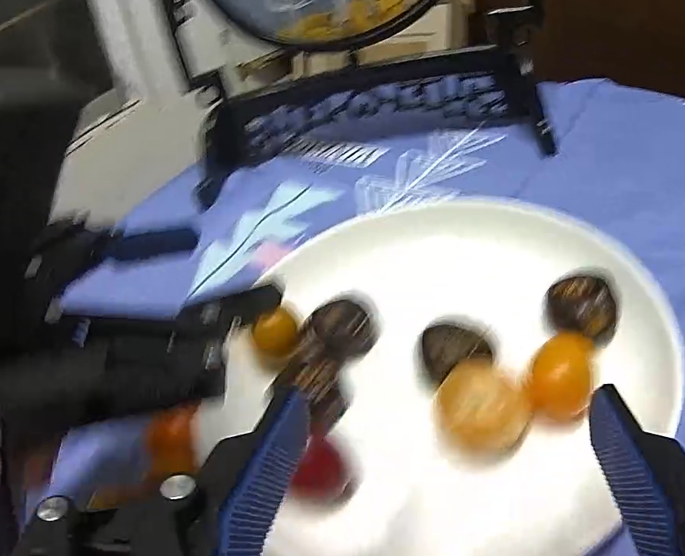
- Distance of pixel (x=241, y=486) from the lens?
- 0.08 m.
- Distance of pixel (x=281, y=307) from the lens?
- 0.27 m.
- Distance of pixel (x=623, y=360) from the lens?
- 0.21 m.
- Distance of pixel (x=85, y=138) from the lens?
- 1.21 m.
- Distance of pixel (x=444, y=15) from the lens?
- 1.08 m.
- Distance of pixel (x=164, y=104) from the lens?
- 1.33 m.
